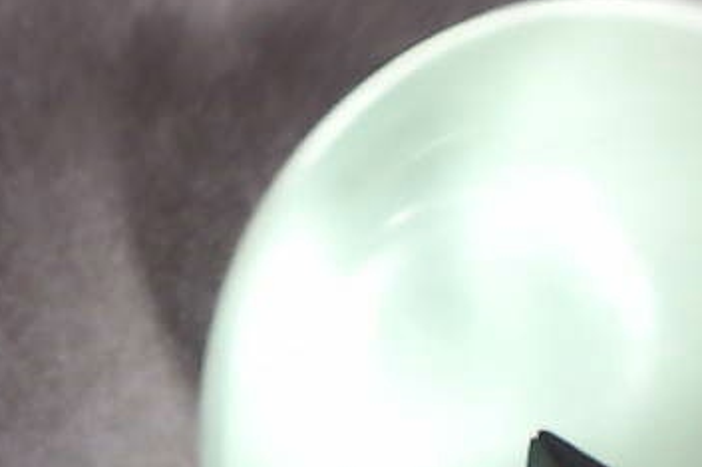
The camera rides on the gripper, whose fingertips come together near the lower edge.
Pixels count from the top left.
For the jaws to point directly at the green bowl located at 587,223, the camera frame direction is up.
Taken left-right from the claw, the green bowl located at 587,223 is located 66 millimeters right.
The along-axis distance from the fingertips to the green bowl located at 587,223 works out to 68 millimeters.
